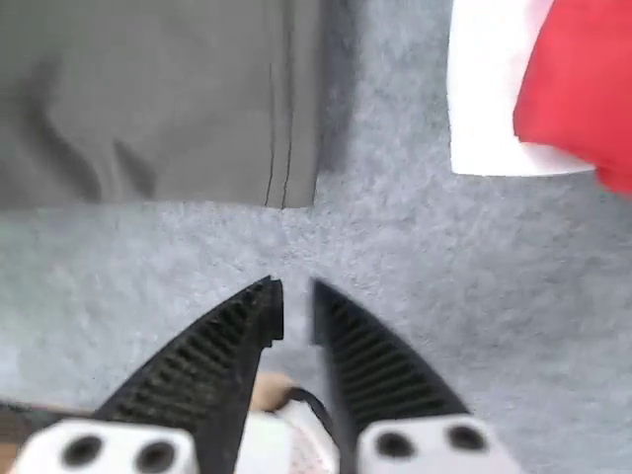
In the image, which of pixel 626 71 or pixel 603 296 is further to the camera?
pixel 603 296

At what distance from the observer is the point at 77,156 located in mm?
193

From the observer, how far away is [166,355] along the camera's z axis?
0.321 ft

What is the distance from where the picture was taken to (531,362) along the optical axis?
0.24 meters

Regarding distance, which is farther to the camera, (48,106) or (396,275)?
(396,275)

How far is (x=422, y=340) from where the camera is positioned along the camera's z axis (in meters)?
0.23

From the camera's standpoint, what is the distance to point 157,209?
0.670 ft

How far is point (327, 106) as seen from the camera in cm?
17.4

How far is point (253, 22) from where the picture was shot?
0.525 ft

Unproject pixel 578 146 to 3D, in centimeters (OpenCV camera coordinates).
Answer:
(7.4, -2.3, 12.5)

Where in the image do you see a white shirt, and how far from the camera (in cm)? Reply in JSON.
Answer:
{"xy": [489, 99], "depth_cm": 14.9}

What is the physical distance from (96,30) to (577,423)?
312mm

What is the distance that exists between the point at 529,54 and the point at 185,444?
0.466ft

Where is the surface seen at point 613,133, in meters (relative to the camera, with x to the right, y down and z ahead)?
(0.083, -0.027, 0.123)

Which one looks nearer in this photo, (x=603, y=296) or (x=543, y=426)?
(x=603, y=296)

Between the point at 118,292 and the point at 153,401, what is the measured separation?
0.536 ft

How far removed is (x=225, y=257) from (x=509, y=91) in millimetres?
139

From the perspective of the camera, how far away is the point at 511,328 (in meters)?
0.23
